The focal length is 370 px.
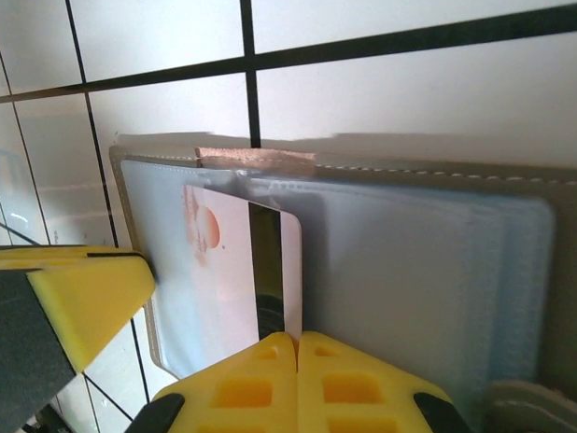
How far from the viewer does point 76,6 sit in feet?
0.47

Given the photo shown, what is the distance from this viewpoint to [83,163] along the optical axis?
0.18 metres

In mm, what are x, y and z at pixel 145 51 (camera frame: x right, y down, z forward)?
(-48, -56, 124)

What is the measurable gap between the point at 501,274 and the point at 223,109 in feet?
0.27

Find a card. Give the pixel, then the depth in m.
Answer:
[235,272], 0.112 m

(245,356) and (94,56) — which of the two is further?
(94,56)

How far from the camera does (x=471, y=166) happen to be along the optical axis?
0.226 feet

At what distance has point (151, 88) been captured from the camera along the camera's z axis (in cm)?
12.7

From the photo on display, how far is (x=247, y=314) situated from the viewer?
113 mm

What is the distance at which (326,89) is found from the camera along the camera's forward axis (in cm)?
8.4

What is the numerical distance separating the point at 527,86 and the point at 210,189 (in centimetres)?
8.2

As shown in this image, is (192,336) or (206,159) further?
(192,336)

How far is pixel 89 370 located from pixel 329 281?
0.829 ft

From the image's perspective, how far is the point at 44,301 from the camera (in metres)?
0.11

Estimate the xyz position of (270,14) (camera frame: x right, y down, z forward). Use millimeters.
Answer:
(-4, -49, 89)

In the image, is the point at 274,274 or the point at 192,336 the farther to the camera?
the point at 192,336

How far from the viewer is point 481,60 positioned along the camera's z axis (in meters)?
0.06
